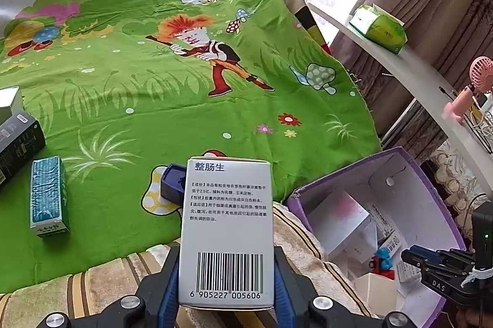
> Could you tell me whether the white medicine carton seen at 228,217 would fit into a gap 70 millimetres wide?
yes
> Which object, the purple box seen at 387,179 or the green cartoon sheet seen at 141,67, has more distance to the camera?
My answer is the purple box.
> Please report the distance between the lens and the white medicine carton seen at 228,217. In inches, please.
4.3 inches or so.
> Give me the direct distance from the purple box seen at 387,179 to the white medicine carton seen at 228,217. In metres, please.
Just about 0.471 metres.
